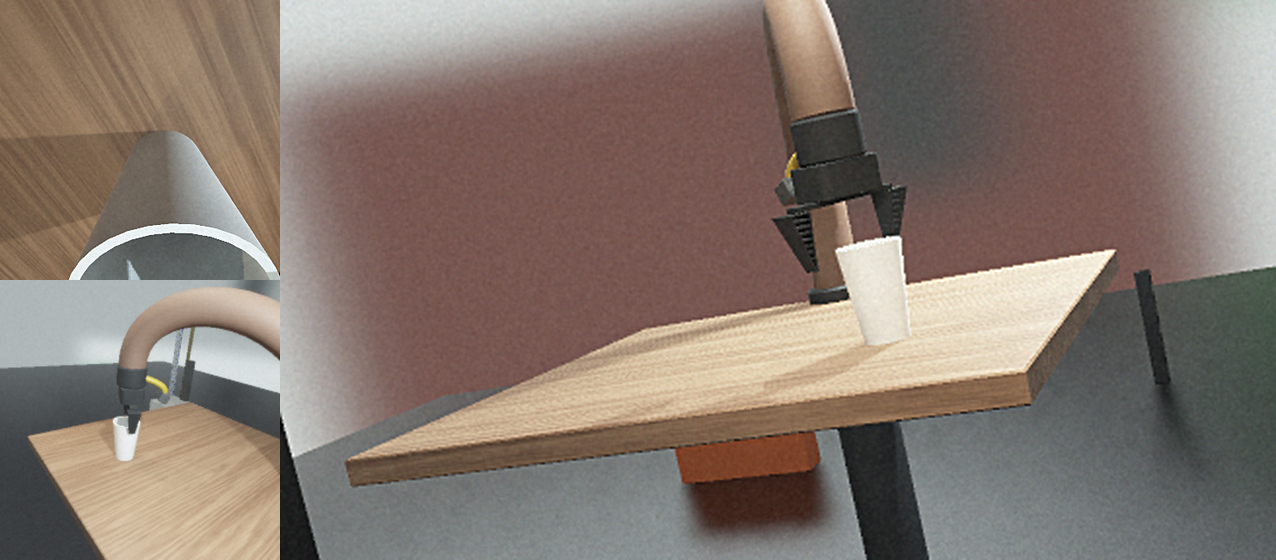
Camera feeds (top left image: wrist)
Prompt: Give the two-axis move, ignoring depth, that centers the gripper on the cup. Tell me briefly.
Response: Just 1.7 cm right and 3.7 cm down.

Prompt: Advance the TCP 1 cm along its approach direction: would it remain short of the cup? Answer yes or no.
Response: Yes.

